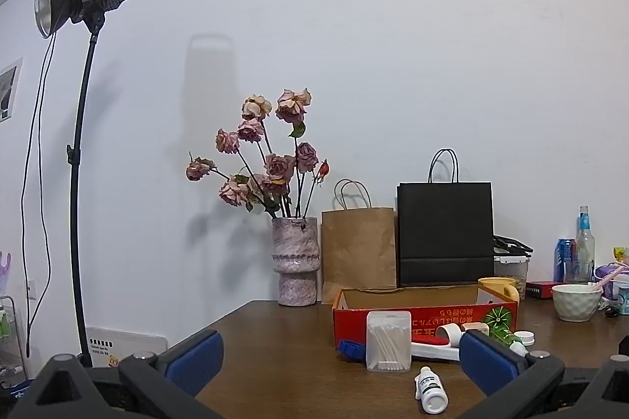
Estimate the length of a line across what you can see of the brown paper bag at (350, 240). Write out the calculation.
Actual size ≈ 20.6 cm
Edges: (321, 241), (394, 240)
Size in pixels = √((394 − 321)² + (241 − 240)²) = 73 px
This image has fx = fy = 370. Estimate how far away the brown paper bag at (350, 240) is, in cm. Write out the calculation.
Distance = focal length × actual size ÷ size in pixels = 370 × 20.6 ÷ 73 = 104.4 cm
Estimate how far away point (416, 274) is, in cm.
95.2
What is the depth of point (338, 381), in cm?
48.3
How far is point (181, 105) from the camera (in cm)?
112.8
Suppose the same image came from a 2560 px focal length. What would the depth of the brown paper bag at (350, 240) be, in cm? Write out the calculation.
Distance = focal length × actual size ÷ size in pixels = 2560 × 20.6 ÷ 73 = 722.4 cm
